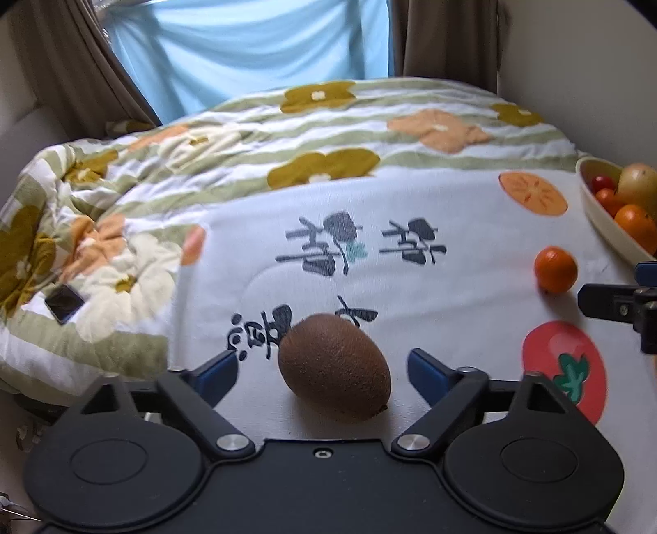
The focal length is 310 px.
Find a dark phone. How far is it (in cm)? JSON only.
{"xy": [62, 301], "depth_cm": 50.2}
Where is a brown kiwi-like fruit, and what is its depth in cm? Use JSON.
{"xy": [331, 366], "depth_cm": 12.5}
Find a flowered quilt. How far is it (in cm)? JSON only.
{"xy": [99, 217], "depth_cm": 69.1}
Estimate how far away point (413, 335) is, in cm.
18.6
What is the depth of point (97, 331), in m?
0.431
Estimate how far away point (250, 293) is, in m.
0.219
